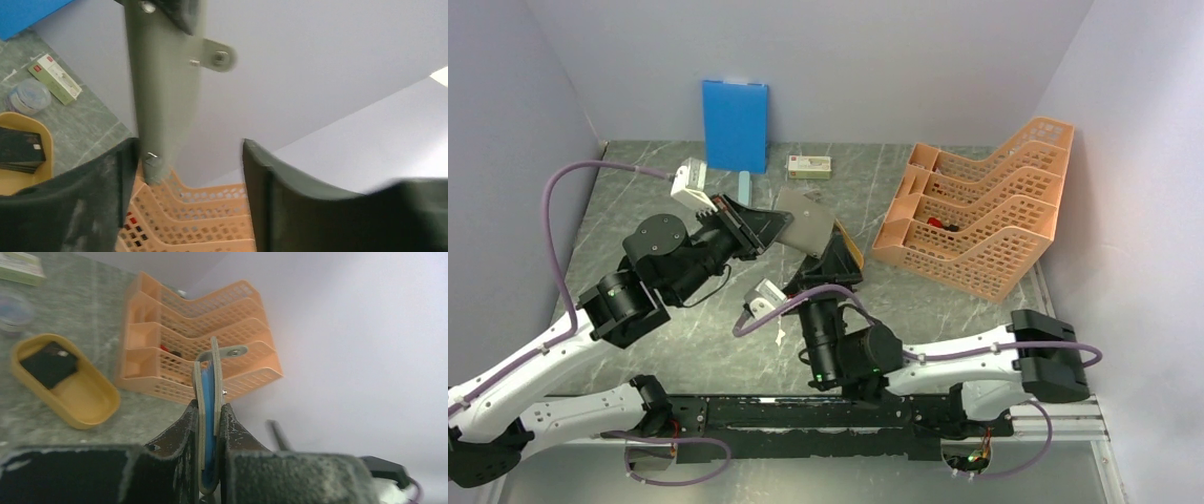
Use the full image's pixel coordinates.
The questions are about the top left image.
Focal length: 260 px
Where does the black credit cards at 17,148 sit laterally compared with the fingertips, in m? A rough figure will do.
0.29 m to the left.

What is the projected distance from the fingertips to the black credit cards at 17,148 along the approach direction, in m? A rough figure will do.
0.14 m.

